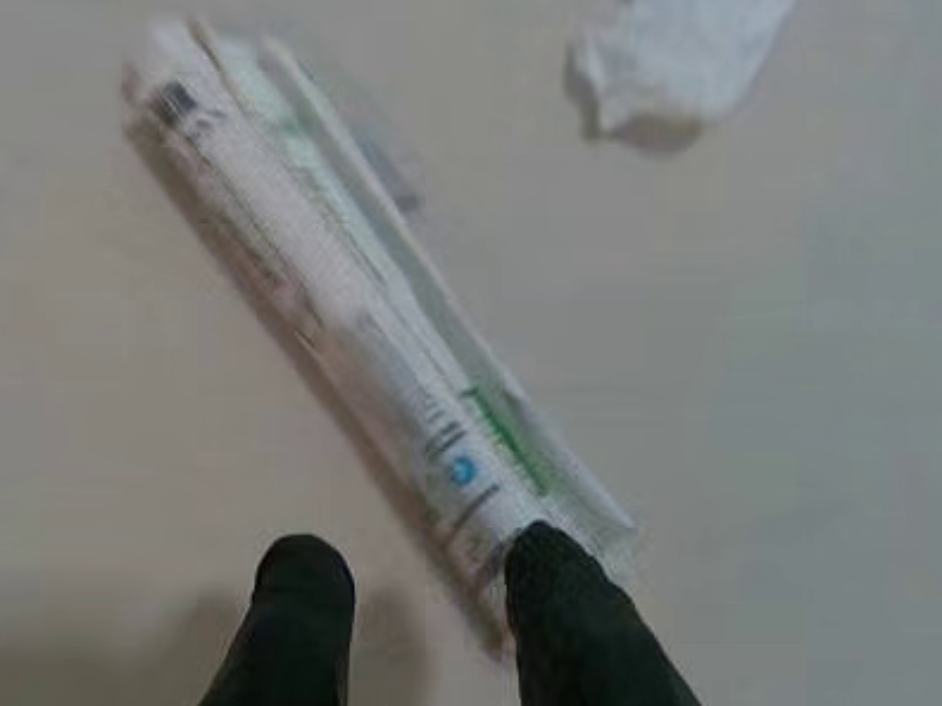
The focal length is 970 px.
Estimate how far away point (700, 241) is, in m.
0.182
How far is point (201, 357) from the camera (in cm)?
17.7
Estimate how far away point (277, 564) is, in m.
0.097
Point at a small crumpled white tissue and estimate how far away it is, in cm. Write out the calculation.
Pixel: (686, 15)
Edge pixels: (613, 1), (771, 47)
Apparent size = √((771 − 613)² + (47 − 1)²) = 165 px
Actual size ≈ 3.3 cm
Distance = focal length × actual size / apparent size = 970 × 3.3 / 165 = 19.4 cm
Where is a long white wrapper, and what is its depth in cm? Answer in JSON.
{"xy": [365, 343], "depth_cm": 16.7}
